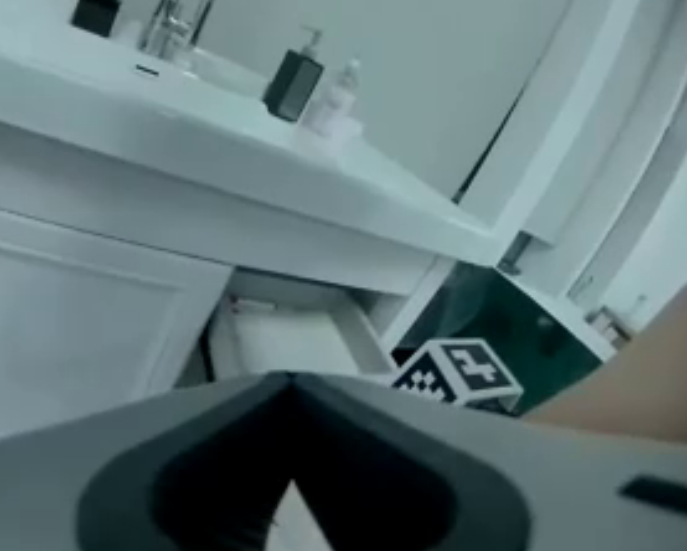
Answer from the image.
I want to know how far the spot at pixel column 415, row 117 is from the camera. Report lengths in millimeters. 1203 millimeters
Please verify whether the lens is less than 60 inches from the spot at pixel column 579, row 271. No
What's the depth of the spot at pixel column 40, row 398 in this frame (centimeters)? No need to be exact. 40 centimeters
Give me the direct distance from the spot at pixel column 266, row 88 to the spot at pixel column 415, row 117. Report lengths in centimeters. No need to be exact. 68 centimeters
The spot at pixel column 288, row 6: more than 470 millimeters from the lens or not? Yes
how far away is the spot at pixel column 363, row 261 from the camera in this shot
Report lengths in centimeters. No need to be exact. 49 centimeters
